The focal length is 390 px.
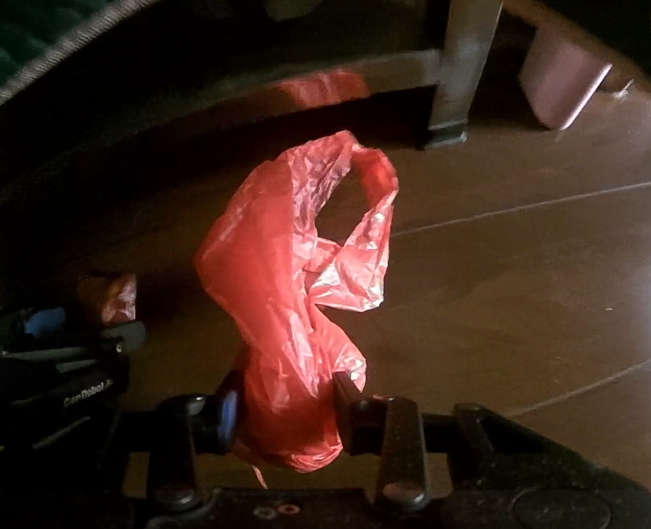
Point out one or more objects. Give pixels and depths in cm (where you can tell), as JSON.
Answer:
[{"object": "wrapper", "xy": [110, 295]}, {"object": "metal leg", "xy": [461, 64], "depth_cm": 18.3}, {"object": "crumpled red plastic bag", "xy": [293, 274], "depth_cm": 13.1}, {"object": "pinkish leg", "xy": [560, 85], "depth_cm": 21.2}]

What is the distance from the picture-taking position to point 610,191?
0.840 ft

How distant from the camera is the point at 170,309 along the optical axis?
10.74 inches

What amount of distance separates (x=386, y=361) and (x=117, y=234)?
0.225 metres

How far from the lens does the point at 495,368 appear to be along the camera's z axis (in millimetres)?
240

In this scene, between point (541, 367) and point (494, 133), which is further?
point (494, 133)

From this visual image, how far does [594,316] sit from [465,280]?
4.27 inches

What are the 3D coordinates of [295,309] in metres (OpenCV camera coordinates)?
(-0.010, 0.015, 0.127)

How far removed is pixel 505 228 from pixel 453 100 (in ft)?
0.329

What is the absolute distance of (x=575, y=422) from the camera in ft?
0.727

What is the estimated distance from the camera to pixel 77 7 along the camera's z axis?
0.094 m

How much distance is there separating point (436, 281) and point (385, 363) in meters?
0.065

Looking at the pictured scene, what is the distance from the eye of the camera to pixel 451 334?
0.819 ft

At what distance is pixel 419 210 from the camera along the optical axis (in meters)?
0.271

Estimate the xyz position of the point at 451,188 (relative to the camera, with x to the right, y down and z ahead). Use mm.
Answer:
(92, -56, 271)

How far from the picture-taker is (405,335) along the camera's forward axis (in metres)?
0.254

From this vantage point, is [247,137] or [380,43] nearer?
[380,43]
